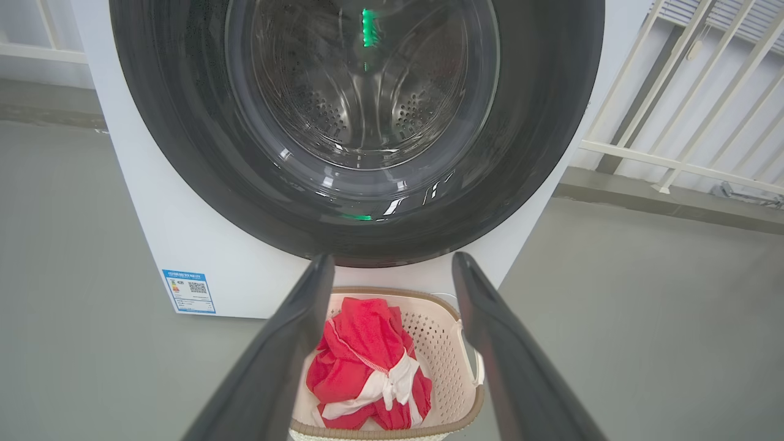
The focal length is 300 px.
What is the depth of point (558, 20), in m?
0.280
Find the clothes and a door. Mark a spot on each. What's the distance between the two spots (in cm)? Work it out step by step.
Clothes: pixel (361, 362), depth ≈ 40.3 cm
Door: pixel (520, 122), depth ≈ 34.4 cm
Difference in the image plane ≈ 36.3 cm
Depth difference = 40.3 − 34.4 = 5.9 cm
Distance = √(difference in the image plane² + depth difference²) = √(36.3² + 5.9²) = 36.8 cm
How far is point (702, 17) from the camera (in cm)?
108.8
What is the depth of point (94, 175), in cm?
82.7
